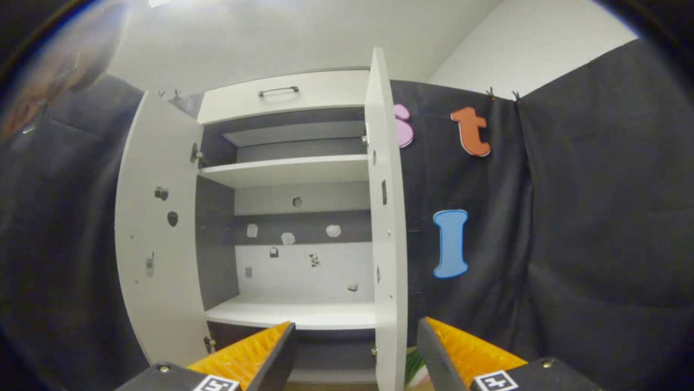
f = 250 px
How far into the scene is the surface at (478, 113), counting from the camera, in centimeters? 105.2 cm
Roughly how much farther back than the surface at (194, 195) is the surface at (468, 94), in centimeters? 52.6 cm
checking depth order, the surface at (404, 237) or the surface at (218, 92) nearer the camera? the surface at (404, 237)
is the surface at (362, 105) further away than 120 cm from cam no
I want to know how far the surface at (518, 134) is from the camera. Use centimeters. 104.8 cm
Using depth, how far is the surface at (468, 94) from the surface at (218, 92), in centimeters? 114.8 cm
